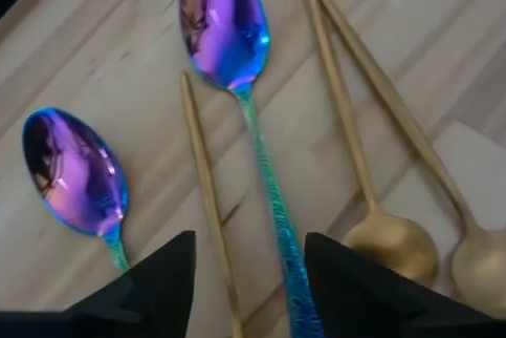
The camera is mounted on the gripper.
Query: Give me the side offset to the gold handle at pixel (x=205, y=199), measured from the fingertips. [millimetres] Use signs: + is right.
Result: -19
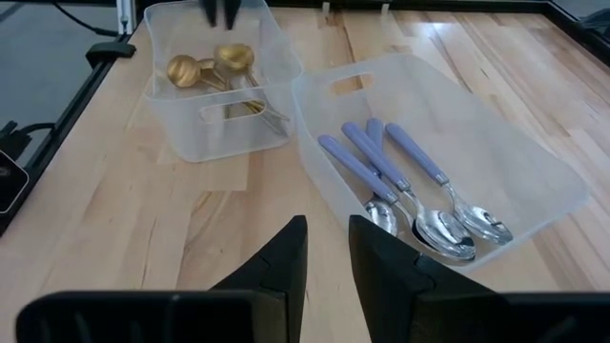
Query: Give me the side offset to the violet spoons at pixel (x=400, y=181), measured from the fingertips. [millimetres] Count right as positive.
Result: +81
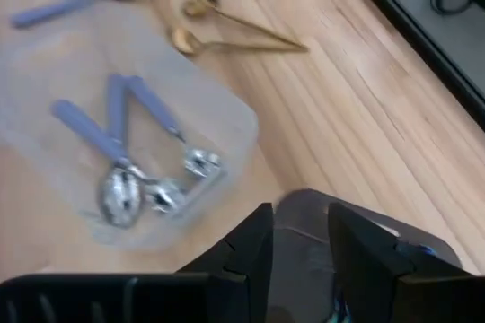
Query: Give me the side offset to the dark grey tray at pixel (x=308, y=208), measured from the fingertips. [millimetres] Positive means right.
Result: +19
